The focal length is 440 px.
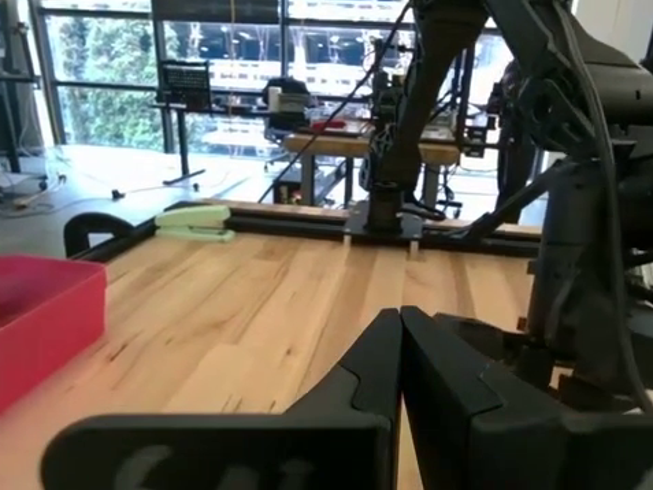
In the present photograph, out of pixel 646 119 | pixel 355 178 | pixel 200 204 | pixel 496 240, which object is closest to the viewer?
pixel 646 119

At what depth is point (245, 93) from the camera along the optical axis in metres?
4.083

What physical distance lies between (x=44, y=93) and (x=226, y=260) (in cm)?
494.0

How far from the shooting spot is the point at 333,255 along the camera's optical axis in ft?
2.181

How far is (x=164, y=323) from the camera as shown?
0.473 meters

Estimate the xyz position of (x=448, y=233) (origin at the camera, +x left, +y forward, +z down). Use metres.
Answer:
(-0.198, 0.708, -0.019)

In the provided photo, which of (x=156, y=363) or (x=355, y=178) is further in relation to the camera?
(x=355, y=178)

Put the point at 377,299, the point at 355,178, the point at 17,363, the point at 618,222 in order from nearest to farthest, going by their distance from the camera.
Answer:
the point at 618,222 < the point at 17,363 < the point at 377,299 < the point at 355,178

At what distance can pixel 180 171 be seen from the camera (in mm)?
4351

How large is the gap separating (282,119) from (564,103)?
3.531 metres

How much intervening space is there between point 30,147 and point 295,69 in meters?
2.471

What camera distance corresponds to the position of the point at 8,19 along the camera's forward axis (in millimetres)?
3797

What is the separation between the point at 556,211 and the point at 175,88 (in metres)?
4.131

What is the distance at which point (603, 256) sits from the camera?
25.3 centimetres

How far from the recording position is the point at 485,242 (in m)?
0.685

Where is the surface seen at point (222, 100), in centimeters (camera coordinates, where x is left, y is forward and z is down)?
(92.8, 406.1, -129.8)

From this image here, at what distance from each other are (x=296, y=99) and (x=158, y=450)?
376.0 cm

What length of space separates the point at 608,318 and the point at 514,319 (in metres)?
0.259

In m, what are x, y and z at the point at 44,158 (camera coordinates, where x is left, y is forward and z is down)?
(2.655, 4.350, -0.820)

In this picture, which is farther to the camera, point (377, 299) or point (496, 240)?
point (496, 240)

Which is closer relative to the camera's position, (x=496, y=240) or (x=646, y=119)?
(x=646, y=119)

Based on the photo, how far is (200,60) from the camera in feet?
13.723

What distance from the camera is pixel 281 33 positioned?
158.17 inches
